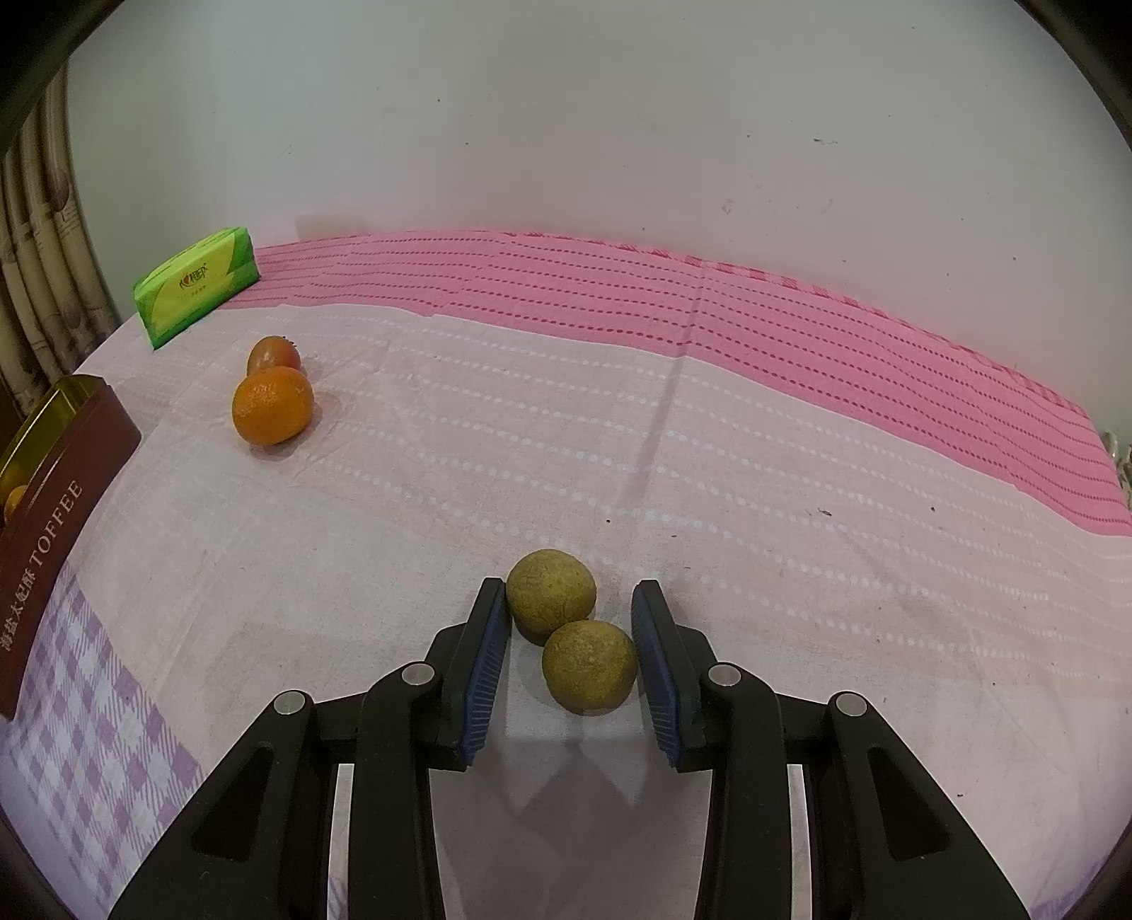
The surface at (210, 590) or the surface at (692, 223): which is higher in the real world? surface at (692, 223)
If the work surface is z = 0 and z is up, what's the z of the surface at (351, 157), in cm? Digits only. 8.7
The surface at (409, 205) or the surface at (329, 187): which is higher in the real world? surface at (329, 187)
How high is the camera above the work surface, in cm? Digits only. 12.2
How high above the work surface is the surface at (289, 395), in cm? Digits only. 2.2
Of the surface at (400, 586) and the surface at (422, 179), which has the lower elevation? surface at (400, 586)
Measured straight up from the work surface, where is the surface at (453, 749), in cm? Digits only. 4.5
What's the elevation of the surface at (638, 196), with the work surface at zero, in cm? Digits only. 4.2
